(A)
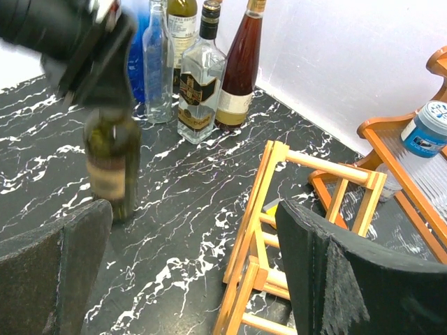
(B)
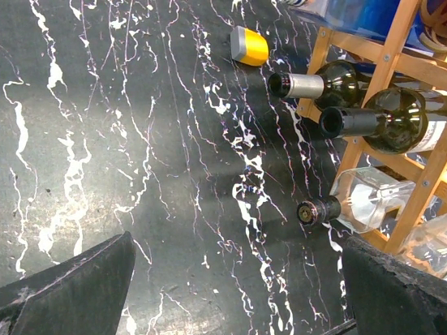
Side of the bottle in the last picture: right.
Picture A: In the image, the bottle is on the left.
